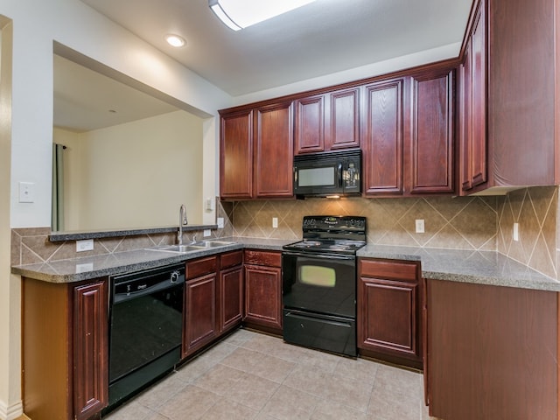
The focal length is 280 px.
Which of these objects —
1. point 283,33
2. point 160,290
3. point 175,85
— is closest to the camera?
point 160,290

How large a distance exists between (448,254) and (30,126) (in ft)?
9.97

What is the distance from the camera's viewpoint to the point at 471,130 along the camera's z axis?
5.83 feet

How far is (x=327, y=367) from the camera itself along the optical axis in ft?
7.25

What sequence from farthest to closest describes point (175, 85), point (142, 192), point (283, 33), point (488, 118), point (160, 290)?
point (142, 192), point (175, 85), point (283, 33), point (160, 290), point (488, 118)

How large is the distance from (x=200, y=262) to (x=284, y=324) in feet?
3.23

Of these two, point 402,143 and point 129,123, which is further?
point 129,123

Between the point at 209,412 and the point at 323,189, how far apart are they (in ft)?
6.25

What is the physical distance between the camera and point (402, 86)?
2.36 metres

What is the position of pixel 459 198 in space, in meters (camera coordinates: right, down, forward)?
(1.60, -0.11, 2.47)

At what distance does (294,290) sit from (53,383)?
5.65 ft

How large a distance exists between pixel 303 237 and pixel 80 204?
4.79 metres

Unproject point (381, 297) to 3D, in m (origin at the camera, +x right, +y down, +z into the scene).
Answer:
(0.82, 0.70, 2.22)

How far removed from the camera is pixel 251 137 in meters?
3.07

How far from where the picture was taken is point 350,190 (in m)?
2.52

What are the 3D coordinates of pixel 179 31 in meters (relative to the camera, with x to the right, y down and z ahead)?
(-0.82, -1.45, 2.25)

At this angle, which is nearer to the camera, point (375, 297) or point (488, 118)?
point (488, 118)

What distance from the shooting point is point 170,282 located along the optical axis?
6.57 feet

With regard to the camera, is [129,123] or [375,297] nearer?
[375,297]

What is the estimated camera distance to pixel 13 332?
163 cm

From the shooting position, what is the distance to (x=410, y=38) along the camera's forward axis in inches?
93.0

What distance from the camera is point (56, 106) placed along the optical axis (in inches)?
154

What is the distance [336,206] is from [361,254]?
79 cm
